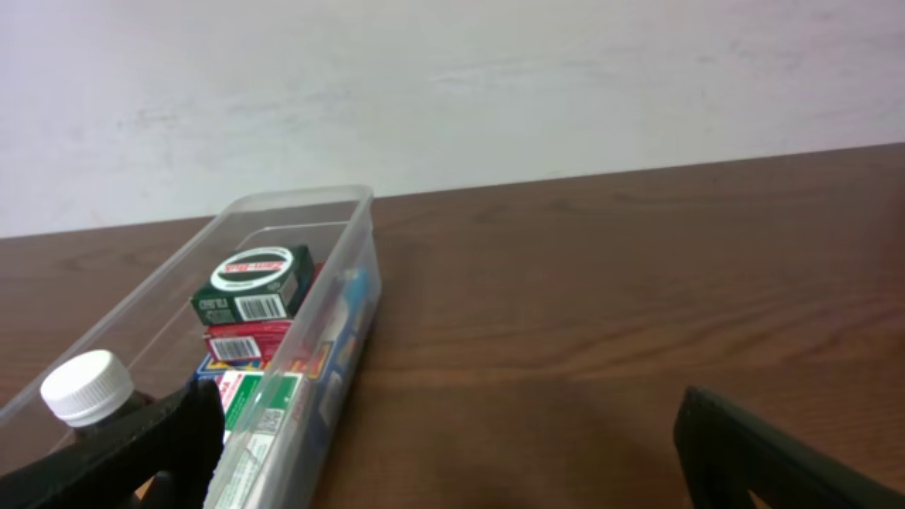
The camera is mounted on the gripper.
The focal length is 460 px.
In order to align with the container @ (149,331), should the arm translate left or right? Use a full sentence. The side of the gripper that the container @ (149,331) is on is the left.
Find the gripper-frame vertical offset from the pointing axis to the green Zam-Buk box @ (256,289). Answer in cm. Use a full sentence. The up/down move of the end effector in its own frame that lines it up with the green Zam-Buk box @ (256,289) is 7.1 cm down.
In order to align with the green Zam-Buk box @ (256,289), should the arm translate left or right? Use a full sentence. The side of the gripper that the green Zam-Buk box @ (256,289) is on is the left.
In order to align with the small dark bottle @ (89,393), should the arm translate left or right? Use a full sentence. The side of the gripper that the small dark bottle @ (89,393) is on is the left.
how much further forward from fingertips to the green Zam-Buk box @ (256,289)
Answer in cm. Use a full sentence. The green Zam-Buk box @ (256,289) lies ahead of the gripper tips, along the gripper axis, by 18.4 cm.
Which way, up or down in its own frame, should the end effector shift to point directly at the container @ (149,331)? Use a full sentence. In the tool frame, the vertical direction toward the container @ (149,331) is down.
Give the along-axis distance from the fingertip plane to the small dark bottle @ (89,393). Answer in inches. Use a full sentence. Ignoring sideways offset, the small dark bottle @ (89,393) is ahead of the fingertips along the tool axis by 3.2 in.
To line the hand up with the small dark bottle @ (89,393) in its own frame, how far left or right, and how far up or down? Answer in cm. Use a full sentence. Aligning the claw with the small dark bottle @ (89,393) in the end effector's frame takes 15.6 cm left and 6.7 cm down.
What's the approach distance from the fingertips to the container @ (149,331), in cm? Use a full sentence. Along the gripper's pointing direction, the container @ (149,331) lies ahead of the fingertips by 17.6 cm.
